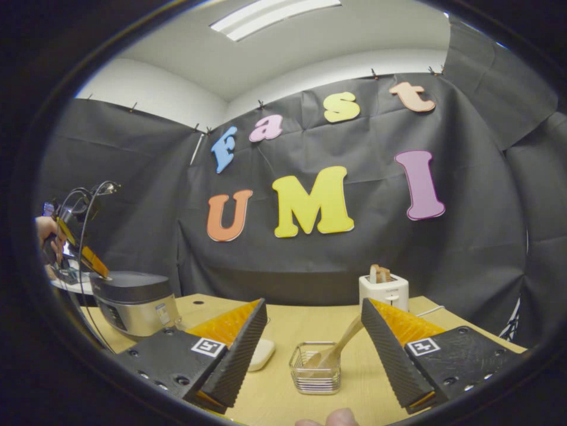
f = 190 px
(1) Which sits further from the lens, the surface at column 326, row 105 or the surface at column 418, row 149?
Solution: surface at column 326, row 105
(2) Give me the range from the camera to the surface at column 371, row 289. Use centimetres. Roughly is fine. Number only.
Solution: 44
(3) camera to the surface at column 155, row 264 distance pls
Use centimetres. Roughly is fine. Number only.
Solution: 100
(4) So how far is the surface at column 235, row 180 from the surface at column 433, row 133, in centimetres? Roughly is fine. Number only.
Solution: 102
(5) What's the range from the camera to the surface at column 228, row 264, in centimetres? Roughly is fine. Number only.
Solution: 94
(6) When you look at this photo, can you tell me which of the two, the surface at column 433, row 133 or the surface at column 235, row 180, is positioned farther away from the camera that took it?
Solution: surface at column 235, row 180
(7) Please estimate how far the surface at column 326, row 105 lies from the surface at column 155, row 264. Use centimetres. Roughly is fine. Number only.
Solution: 144
